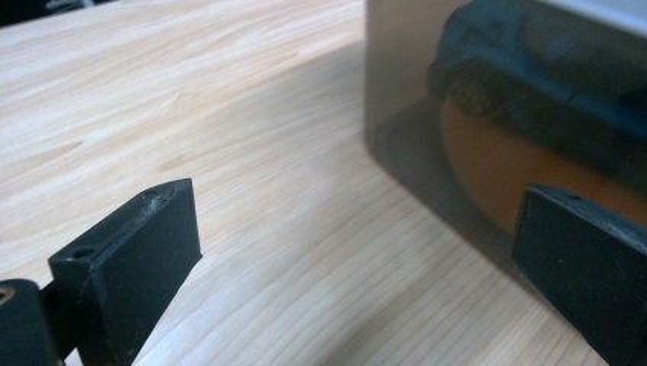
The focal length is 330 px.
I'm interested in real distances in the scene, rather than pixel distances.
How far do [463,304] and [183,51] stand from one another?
290mm

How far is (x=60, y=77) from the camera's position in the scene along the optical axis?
0.265 metres

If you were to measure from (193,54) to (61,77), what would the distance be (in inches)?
4.08

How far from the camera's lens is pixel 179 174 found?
0.207 metres

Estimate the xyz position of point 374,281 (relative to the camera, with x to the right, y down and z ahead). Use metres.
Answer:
(0.026, 0.050, 0.167)

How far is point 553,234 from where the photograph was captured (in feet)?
0.253

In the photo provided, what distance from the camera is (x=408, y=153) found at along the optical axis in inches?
7.58

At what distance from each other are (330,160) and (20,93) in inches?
9.64

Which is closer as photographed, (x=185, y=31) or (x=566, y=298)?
(x=566, y=298)

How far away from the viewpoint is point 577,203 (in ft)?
0.246

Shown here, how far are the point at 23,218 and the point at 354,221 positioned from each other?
0.188 meters

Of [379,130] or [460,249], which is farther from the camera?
[379,130]

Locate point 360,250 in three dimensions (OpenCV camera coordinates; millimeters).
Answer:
(20, 36, 177)

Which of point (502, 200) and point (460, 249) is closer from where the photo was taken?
point (502, 200)

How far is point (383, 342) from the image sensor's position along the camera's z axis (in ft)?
0.493

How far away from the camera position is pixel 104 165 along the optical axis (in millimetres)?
211

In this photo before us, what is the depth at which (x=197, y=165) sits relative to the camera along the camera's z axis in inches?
8.33

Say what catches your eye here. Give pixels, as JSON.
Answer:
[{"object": "dark toy car", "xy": [536, 69]}, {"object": "smoky box wall", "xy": [412, 99]}]
